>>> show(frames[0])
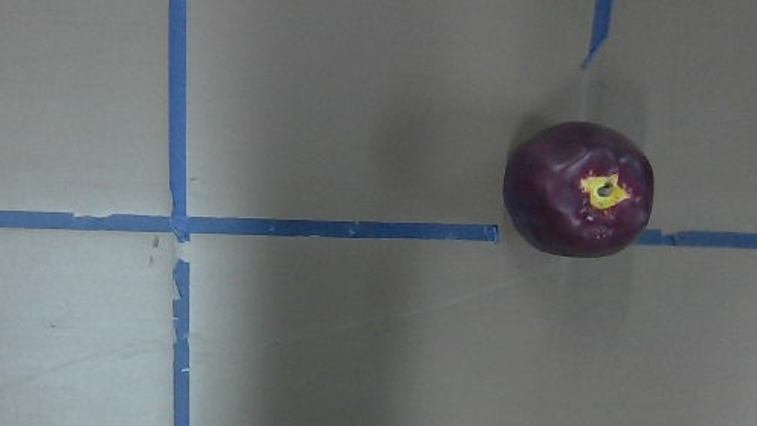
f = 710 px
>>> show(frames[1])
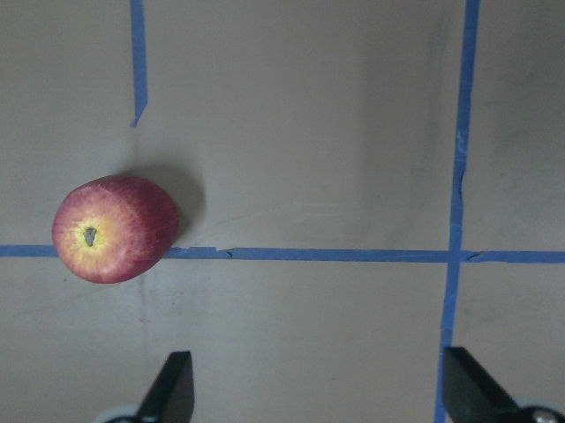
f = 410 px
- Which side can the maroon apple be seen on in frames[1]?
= left
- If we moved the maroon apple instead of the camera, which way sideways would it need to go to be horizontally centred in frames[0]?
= left
